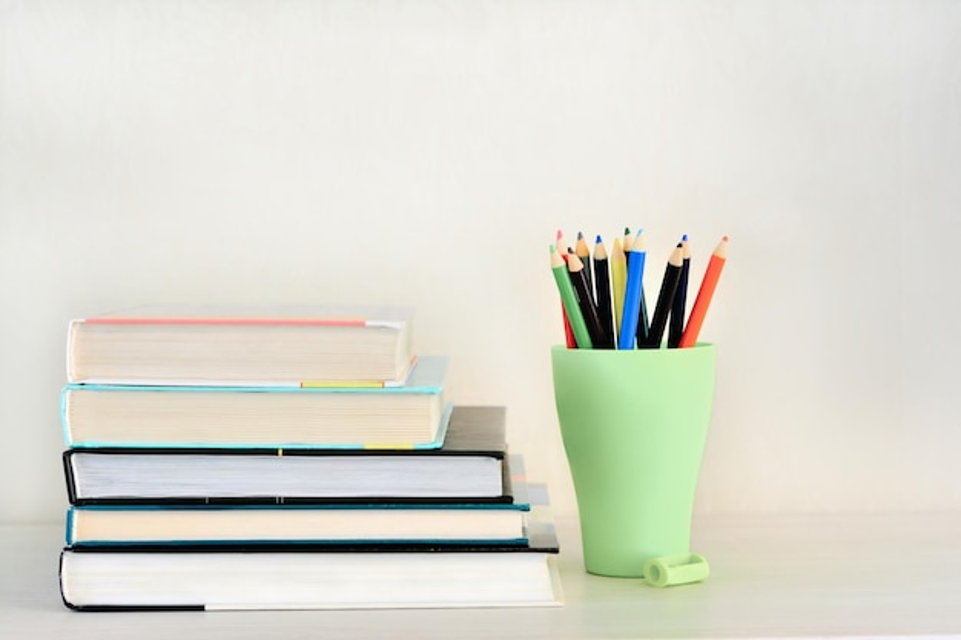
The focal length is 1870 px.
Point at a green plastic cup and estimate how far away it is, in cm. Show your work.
Pixel: (634, 448)
Opposite edges: (631, 574), (634, 350)
Apparent size = sqrt((634 - 631)^2 + (574 - 350)^2) = 224 px
Real size: about 11.4 cm
Depth = focal length * real size / apparent size = 1870 * 11.4 / 224 = 95.2 cm
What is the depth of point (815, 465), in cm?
113.3
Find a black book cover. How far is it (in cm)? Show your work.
Pixel: (456, 444)
Opposite edges: (66, 487), (505, 450)
Apparent size = sqrt((505 - 66)^2 + (487 - 450)^2) = 441 px
Real size: about 21.8 cm
Depth = focal length * real size / apparent size = 1870 * 21.8 / 441 = 92.4 cm
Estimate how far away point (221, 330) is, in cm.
89.0
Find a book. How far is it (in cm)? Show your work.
Pixel: (312, 576)
Opposite edges: (63, 580), (556, 571)
Apparent size = sqrt((556 - 63)^2 + (580 - 571)^2) = 493 px
Real size: about 23.2 cm
Depth = focal length * real size / apparent size = 1870 * 23.2 / 493 = 88.0 cm
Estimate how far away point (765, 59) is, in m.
1.128
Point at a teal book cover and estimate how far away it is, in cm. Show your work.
Pixel: (261, 415)
Opposite edges: (62, 418), (449, 409)
Apparent size = sqrt((449 - 62)^2 + (418 - 409)^2) = 387 px
Real size: about 18.4 cm
Depth = focal length * real size / apparent size = 1870 * 18.4 / 387 = 88.9 cm
